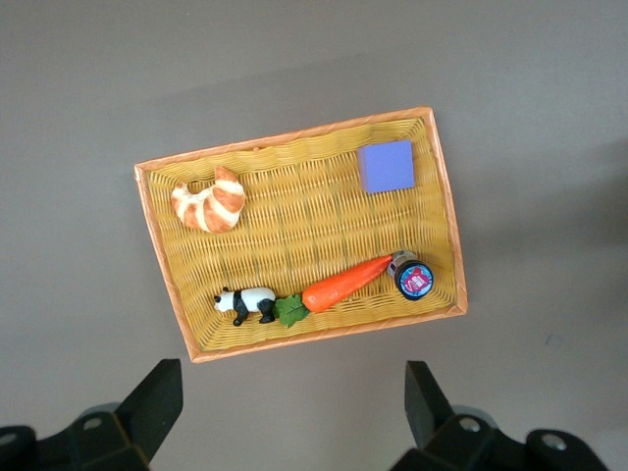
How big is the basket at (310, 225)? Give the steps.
Physical span ≈ 39.7 cm
Edge pixels: (160, 265), (453, 207)
Apparent span = √((453 - 160)² + (265 - 207)²) = 299 px
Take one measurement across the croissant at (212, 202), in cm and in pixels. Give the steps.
Physical span ≈ 9.5 cm
Edge pixels: (180, 218), (242, 189)
Apparent span = √((242 - 180)² + (218 - 189)²) = 68 px
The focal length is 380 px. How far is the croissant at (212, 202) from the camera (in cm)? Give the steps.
Depth = focal length × physical span / apparent span = 380 × 9.5 / 68 = 53.1 cm
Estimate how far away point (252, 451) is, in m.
0.624
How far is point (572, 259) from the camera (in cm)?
57.8
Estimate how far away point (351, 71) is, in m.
0.534
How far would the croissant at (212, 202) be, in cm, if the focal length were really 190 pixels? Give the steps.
Depth = focal length × physical span / apparent span = 190 × 9.5 / 68 = 26.5 cm
